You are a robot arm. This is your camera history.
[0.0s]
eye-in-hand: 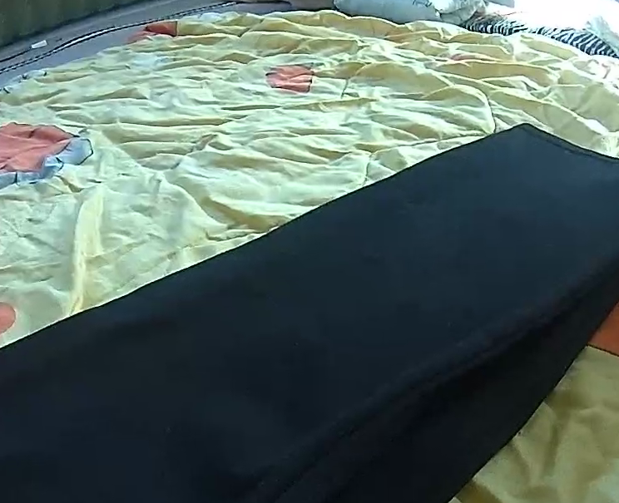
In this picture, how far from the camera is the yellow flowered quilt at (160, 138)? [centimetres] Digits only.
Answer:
47.8
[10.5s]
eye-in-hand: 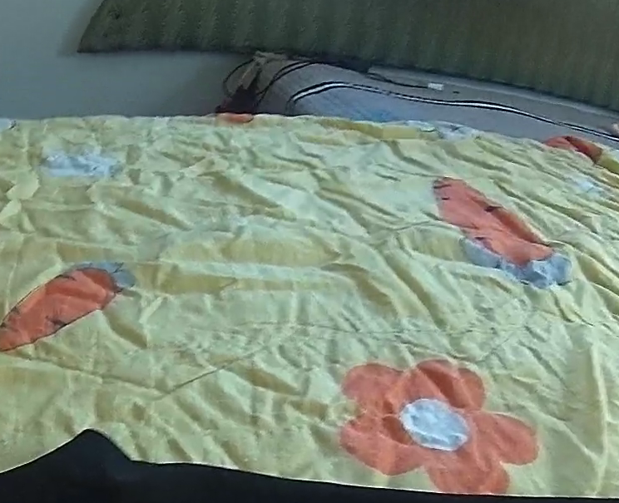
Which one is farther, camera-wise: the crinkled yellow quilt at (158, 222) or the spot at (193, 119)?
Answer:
spot at (193, 119)
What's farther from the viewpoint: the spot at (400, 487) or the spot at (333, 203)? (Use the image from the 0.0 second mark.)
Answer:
spot at (333, 203)
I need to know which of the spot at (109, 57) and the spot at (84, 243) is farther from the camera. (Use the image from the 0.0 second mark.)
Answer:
spot at (109, 57)
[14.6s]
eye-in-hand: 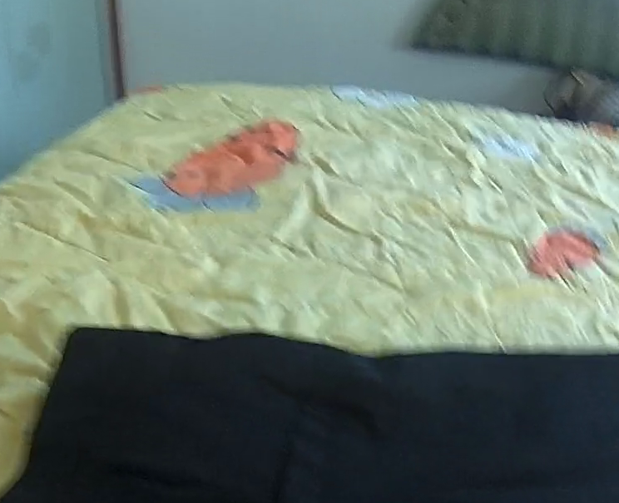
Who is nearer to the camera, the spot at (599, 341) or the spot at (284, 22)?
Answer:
spot at (599, 341)
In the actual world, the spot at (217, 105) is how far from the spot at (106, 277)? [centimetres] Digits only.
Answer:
38.4
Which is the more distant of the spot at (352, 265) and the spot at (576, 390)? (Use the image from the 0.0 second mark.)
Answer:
spot at (352, 265)
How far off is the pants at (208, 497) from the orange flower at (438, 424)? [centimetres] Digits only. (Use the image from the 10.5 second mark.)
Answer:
12.5
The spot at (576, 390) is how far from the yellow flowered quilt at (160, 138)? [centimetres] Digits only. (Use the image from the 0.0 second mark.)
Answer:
36.9
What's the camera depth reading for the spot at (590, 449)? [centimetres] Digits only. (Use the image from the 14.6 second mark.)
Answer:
23.1
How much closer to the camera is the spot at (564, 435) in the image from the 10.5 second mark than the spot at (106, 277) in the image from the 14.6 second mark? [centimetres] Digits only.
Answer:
4.9
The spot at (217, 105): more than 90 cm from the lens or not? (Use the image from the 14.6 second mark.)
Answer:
No
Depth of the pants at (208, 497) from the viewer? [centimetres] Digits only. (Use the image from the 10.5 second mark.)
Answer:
20.0
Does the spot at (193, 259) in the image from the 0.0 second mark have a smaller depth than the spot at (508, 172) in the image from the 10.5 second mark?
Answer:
Yes
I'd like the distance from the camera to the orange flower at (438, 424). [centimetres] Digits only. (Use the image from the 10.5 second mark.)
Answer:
27.9
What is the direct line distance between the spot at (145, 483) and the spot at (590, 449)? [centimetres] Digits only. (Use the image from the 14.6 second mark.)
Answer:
17.9
